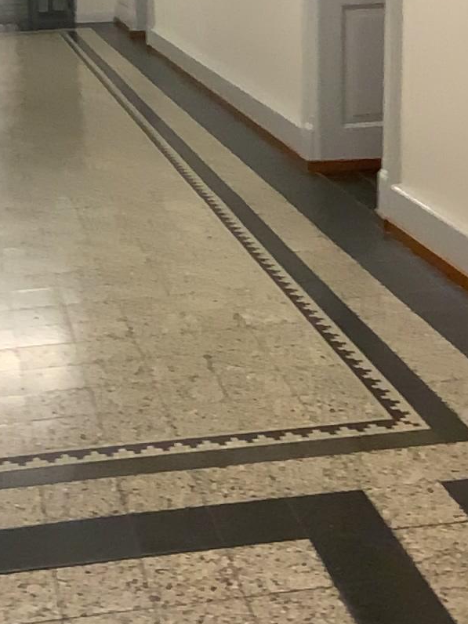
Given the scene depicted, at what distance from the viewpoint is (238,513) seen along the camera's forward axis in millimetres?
3156

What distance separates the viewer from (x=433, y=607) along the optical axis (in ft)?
9.07

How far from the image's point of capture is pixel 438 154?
188 inches

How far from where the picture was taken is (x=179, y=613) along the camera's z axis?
2746 millimetres

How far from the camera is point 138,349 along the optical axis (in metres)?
4.11

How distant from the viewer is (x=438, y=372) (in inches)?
155

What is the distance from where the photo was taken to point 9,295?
15.0ft

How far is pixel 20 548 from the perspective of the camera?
299cm

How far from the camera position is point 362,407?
3.72 m
